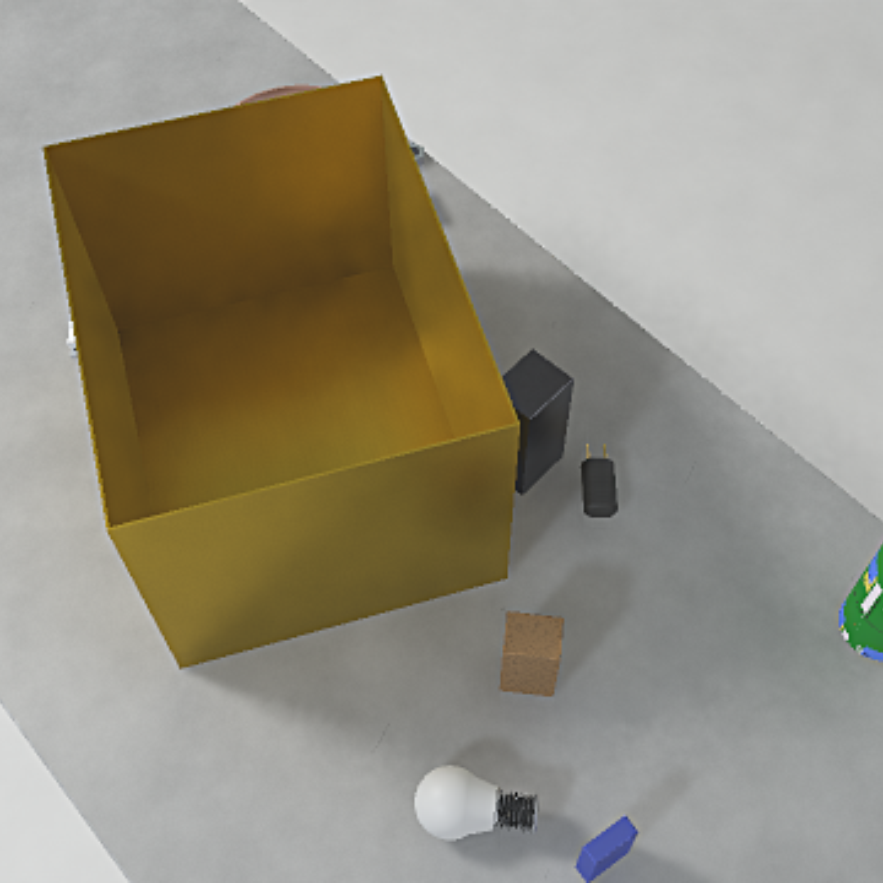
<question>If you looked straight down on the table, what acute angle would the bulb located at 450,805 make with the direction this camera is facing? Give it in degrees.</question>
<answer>82</answer>
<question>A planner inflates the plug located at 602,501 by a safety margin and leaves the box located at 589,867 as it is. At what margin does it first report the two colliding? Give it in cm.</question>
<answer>22.7</answer>
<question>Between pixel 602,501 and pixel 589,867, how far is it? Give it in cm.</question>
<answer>25.9</answer>
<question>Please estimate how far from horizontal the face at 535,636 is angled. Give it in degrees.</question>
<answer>0</answer>
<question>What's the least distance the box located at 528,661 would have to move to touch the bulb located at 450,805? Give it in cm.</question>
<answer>6.5</answer>
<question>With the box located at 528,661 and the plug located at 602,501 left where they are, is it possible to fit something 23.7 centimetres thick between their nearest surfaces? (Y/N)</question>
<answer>N</answer>
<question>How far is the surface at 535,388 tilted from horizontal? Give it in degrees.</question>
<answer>1</answer>
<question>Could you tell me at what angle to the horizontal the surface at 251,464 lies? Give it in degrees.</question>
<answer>0</answer>
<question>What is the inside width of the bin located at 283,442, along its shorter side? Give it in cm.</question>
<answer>23.2</answer>
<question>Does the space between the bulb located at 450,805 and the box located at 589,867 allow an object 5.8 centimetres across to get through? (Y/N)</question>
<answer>N</answer>
